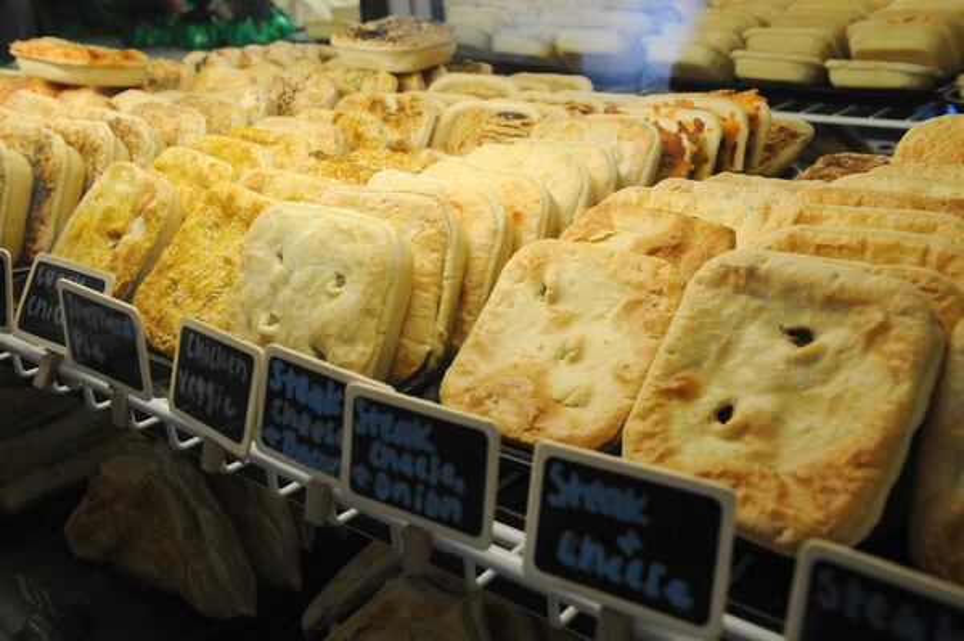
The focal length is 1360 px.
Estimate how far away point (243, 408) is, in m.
0.605
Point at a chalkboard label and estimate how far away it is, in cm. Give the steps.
Location: (421, 463)
Edge pixels: (346, 405), (494, 516)
Size in pixels = sqrt((494 - 346)^2 + (516 - 405)^2) = 185 px
Physical size ≈ 7.3 cm
Depth = focal length * physical size / size in pixels = 1360 * 7.3 / 185 = 53.7 cm
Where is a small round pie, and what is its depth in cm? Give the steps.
Location: (81, 63)
Edge pixels: (10, 52), (147, 71)
Size in pixels = sqrt((147 - 10)^2 + (71 - 52)^2) = 138 px
Physical size ≈ 11.9 cm
Depth = focal length * physical size / size in pixels = 1360 * 11.9 / 138 = 117.3 cm
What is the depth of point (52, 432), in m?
1.017
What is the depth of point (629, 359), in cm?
60.9
